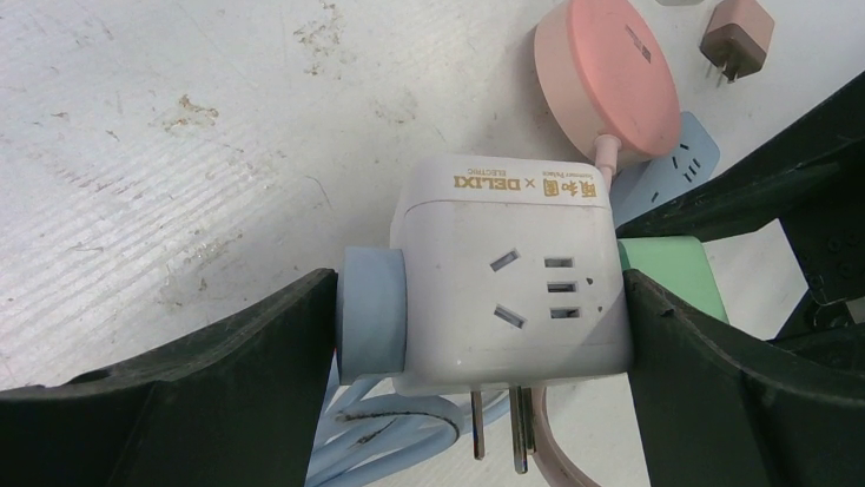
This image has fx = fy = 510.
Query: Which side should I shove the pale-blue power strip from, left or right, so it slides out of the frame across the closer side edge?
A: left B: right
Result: A
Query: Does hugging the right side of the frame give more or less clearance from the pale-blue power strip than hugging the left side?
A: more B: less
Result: B
